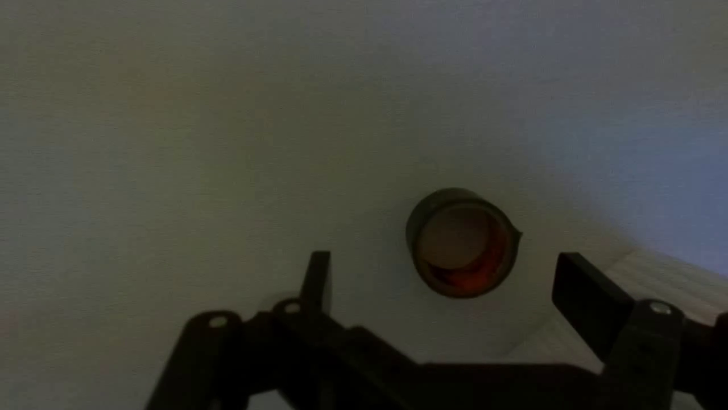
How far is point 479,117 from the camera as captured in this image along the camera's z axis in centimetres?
20.2

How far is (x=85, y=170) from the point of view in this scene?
207 millimetres

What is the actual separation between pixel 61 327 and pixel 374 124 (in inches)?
7.83

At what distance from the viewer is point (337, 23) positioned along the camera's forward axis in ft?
0.635

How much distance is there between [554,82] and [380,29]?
3.40 inches

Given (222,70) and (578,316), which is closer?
(578,316)

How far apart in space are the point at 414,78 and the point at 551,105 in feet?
0.221

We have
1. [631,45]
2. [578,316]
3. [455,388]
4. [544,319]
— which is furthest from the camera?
[544,319]

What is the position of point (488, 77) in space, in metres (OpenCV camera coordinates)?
(0.058, -0.062, 0.198)

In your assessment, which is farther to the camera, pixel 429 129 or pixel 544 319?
pixel 544 319

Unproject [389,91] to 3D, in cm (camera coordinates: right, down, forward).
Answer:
(1.1, -5.5, 20.0)

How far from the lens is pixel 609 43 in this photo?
7.69 inches

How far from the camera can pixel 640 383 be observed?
8.0 cm

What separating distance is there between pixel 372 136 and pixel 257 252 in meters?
0.084

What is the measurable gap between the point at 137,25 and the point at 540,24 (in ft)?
0.614

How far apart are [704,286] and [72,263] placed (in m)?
0.300

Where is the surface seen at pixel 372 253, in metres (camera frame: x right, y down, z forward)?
(0.003, 0.024, 0.216)

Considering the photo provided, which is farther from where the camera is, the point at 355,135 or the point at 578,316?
the point at 355,135

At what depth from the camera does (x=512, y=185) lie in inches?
8.21

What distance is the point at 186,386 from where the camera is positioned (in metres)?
0.085

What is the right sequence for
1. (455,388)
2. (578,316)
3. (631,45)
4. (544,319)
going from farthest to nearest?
1. (544,319)
2. (631,45)
3. (578,316)
4. (455,388)

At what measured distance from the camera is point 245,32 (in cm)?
19.4

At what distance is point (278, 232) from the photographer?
214mm
